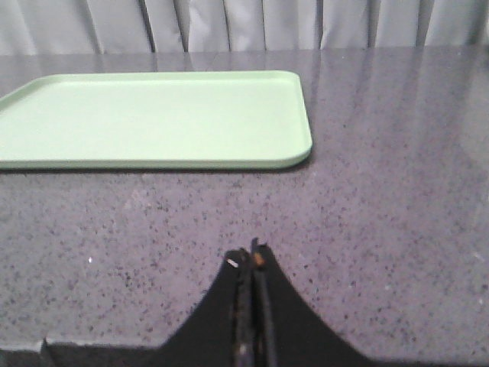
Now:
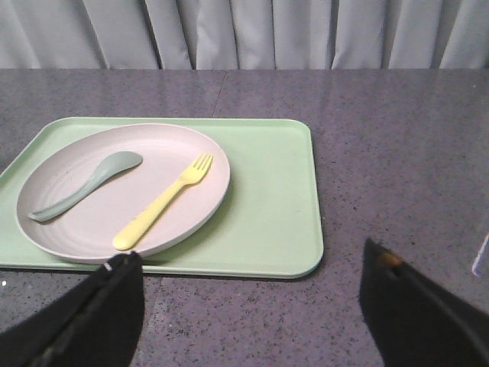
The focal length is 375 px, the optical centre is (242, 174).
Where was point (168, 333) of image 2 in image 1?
[146, 210]
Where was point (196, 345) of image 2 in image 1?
[176, 217]
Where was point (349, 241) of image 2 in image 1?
[339, 147]
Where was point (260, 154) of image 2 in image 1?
[249, 95]
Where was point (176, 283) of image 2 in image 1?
[158, 177]
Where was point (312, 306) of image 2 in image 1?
[301, 188]
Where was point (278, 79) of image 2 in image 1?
[268, 55]
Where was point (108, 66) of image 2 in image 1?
[103, 51]
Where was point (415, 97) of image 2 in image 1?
[402, 61]
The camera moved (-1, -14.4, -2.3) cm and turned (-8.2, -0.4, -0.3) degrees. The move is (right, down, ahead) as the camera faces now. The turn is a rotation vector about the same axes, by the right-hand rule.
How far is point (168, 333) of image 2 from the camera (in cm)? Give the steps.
In image 1: (146, 210)
Lens distortion: small
Corrected for the turn = (146, 210) rotated by (8.2, 0.4, 0.3) degrees = (149, 156)
Shift in y = 156 − 333 = -177 px
Pixels from centre = 156 − 174 = -18 px
Depth = (focal length × move down − pixels from centre × move ahead) ÷ shift = (375 × (-14.4) − (-18) × (-2.3)) ÷ (-177) = (-5400 − 41.4) ÷ (-177) = -5441.4 ÷ (-177) = 30.7 cm
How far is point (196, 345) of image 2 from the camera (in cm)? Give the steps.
In image 1: (176, 217)
Lens distortion: small
Corrected for the turn = (176, 217) rotated by (8.2, 0.4, 0.3) degrees = (179, 163)
Shift in y = 163 − 345 = -182 px
Pixels from centre = 163 − 174 = -11 px
Depth = (focal length × move down − pixels from centre × move ahead) ÷ shift = (375 × (-14.4) − (-11) × (-2.3)) ÷ (-182) = (-5400 − 25.3) ÷ (-182) = -5425.3 ÷ (-182) = 29.8 cm
